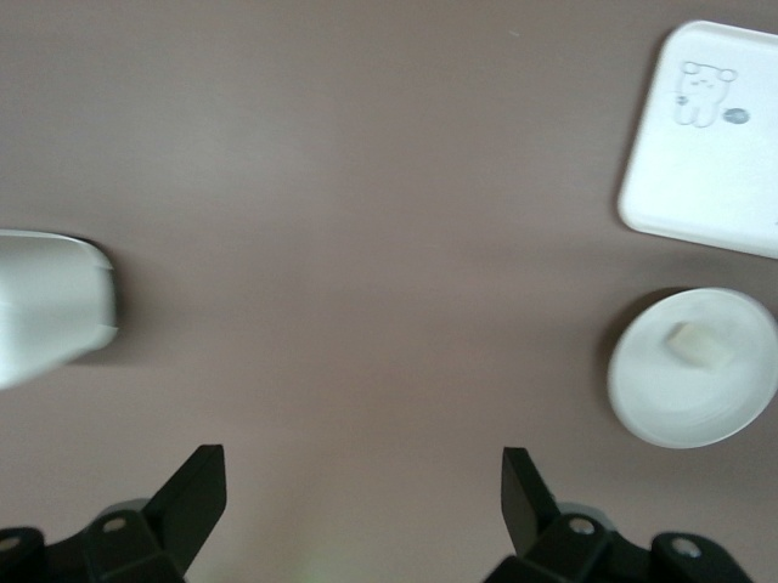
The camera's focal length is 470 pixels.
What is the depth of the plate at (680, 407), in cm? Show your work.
Real size ≈ 19.7 cm
Edges: (692, 290), (692, 447)
Size in the image = 447 − 290 = 157 px
Depth = focal length × real size / size in the image = 470 × 19.7 / 157 = 59.0 cm
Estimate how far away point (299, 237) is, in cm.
54.7
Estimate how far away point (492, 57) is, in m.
0.504
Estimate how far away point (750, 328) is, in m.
0.554
